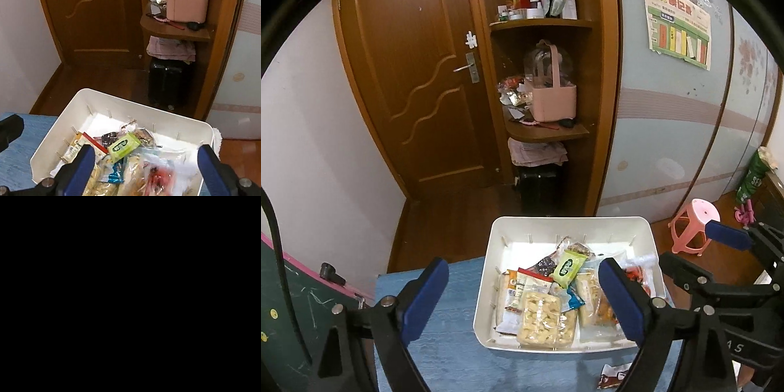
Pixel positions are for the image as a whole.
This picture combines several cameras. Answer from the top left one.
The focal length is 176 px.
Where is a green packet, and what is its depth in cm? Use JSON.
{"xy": [123, 146], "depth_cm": 35.3}
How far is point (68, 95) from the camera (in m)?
1.427
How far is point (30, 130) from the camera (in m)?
0.431
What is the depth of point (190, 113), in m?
1.057
